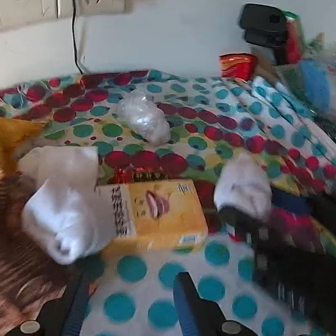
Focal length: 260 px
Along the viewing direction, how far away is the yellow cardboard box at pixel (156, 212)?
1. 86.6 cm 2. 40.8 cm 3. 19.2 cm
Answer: 3
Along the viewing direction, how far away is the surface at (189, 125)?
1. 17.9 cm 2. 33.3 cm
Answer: 2
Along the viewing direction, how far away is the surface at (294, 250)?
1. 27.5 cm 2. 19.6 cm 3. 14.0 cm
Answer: 3
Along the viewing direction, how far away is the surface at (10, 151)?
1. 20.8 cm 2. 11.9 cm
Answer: 1
